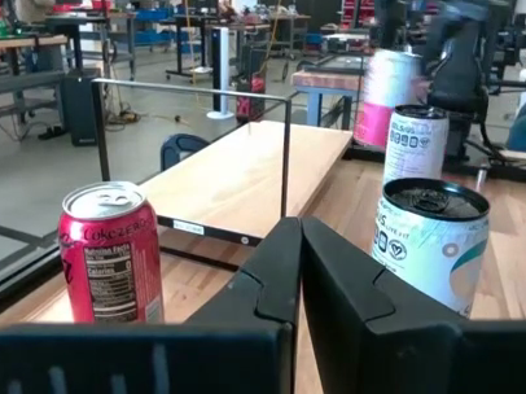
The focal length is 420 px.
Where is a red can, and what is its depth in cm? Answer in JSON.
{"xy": [109, 245], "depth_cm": 26.4}
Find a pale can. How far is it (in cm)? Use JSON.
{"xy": [432, 217], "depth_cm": 20.6}
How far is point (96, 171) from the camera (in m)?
2.968
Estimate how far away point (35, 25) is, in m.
3.442
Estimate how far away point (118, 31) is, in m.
4.554
